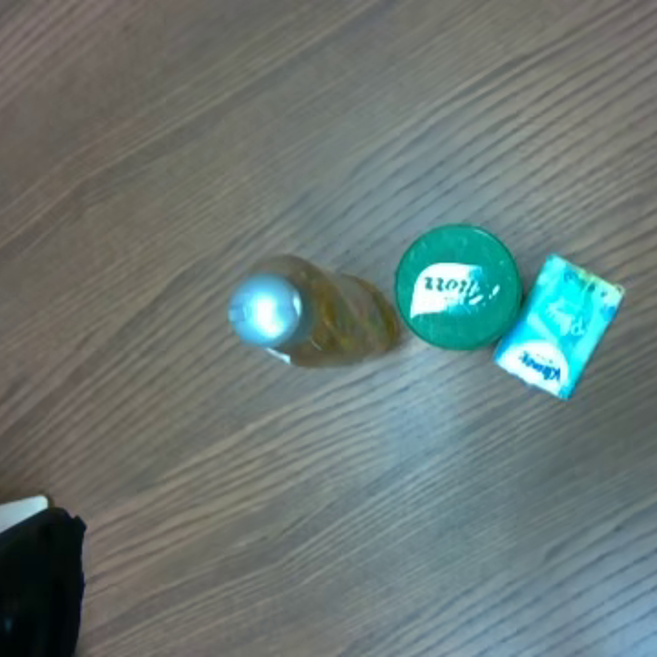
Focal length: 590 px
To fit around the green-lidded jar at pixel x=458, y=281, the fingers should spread 63 mm.
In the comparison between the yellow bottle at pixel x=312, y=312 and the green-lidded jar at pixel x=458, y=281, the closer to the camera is the yellow bottle.
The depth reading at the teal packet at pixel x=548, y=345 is 347 mm.
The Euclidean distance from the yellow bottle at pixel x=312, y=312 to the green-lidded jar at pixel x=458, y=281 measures 86 mm.
